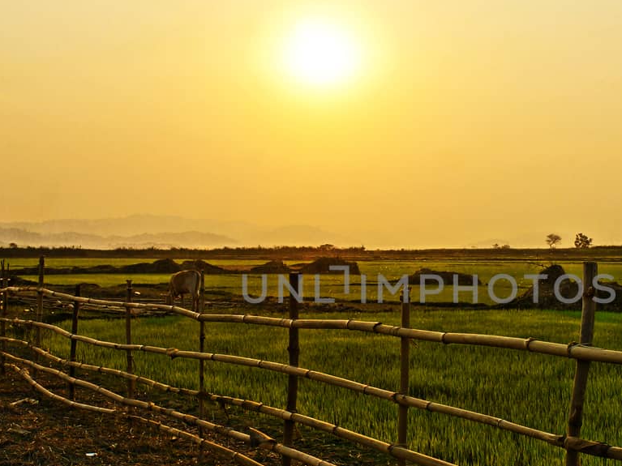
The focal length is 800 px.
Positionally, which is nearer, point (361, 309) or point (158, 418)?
point (158, 418)

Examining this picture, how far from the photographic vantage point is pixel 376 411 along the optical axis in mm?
7926

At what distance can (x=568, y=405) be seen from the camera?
791 centimetres

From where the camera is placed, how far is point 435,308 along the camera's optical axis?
24810mm

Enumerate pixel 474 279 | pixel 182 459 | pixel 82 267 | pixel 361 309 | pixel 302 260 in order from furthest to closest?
pixel 302 260 > pixel 82 267 > pixel 474 279 > pixel 361 309 > pixel 182 459

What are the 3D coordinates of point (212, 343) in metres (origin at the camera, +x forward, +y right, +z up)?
(14.93, -1.76, -2.04)

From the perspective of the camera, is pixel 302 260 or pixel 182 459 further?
pixel 302 260

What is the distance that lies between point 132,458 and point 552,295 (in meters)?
21.8

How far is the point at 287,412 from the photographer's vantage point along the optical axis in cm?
548

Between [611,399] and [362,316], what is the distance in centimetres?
1330

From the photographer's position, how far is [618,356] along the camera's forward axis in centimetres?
319

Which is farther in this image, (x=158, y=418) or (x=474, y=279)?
(x=474, y=279)

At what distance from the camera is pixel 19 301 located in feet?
71.2

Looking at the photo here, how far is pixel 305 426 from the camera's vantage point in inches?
311

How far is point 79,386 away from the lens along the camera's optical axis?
935cm

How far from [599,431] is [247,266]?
67.7m

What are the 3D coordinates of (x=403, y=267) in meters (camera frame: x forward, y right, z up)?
(63.92, 7.50, -2.76)

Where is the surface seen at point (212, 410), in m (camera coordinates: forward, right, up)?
(8.50, -1.02, -1.87)

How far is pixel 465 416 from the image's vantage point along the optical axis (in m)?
4.14

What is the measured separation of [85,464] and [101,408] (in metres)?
1.81

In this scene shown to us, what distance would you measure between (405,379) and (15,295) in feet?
50.0

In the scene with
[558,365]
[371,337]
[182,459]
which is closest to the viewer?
[182,459]

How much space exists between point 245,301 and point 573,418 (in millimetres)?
23505
